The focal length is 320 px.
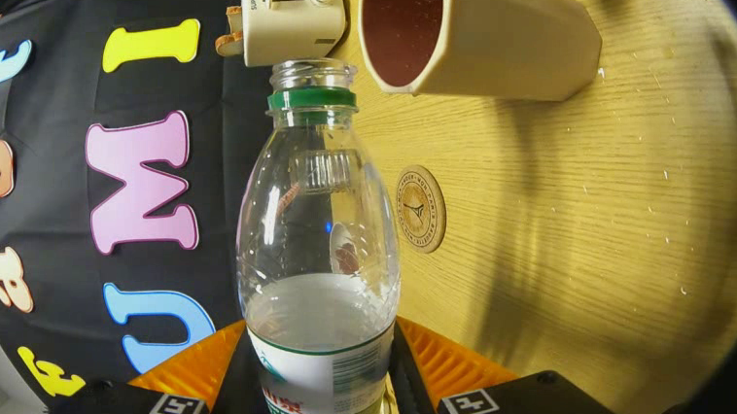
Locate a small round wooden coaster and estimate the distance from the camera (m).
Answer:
[420, 209], 0.313 m

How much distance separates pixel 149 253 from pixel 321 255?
0.713 meters

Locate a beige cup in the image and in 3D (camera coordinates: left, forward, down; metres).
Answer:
(474,24), at (-0.039, 0.088, -0.070)

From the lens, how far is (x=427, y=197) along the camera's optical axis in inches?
11.78

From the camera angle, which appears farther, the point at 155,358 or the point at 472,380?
the point at 155,358

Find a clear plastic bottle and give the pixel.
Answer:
[317,219]

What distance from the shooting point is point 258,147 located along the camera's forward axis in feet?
2.227

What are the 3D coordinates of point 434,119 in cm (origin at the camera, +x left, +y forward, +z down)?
(-6.1, 27.7, -9.1)

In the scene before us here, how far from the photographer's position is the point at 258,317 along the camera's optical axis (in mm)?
102

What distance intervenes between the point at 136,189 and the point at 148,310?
34.1cm

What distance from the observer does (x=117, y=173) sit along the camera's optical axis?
22.69 inches

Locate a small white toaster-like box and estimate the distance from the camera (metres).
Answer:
(293, 19), 0.364 metres

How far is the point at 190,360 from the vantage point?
0.311ft

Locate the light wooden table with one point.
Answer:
[619, 219]

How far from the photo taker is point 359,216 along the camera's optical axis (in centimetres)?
10.3

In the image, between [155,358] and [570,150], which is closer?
[570,150]

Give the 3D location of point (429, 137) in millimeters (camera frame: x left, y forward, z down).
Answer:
(-58, 290, -74)

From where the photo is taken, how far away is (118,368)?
0.565 meters

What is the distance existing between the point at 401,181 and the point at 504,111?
0.561 feet

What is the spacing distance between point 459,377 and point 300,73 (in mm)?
131

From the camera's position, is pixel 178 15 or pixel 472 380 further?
pixel 178 15

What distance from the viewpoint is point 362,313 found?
0.103m
